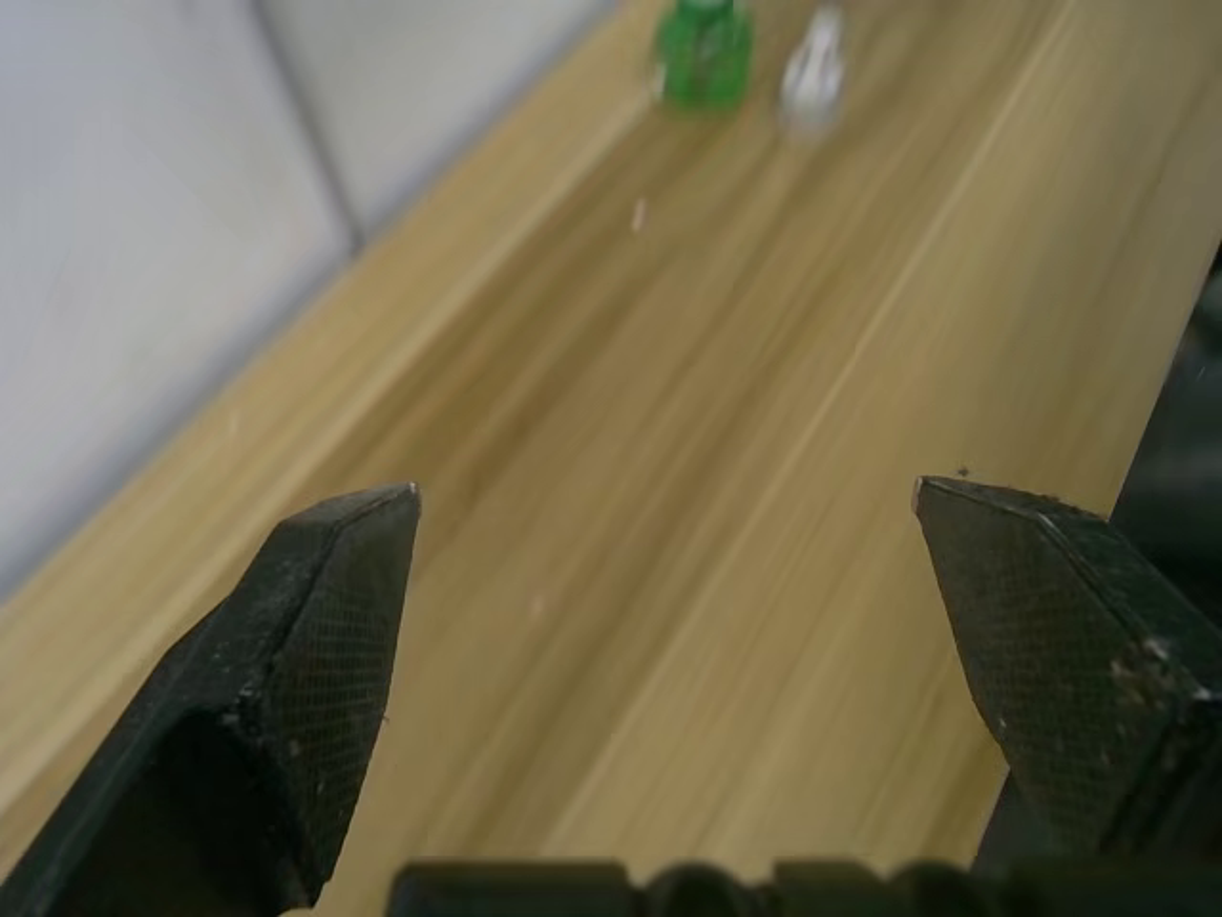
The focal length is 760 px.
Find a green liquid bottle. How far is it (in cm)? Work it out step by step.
Position in the image: (707, 37)
Opposite edges: (659, 54), (751, 54)
Span in pixels = 751 - 659 = 92 px
Actual span ≈ 4.0 cm
Depth = focal length · actual span / span in pixels = 760 · 4.0 / 92 = 33.0 cm
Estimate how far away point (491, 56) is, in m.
0.329
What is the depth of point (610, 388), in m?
0.281
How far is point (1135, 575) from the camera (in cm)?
7.0
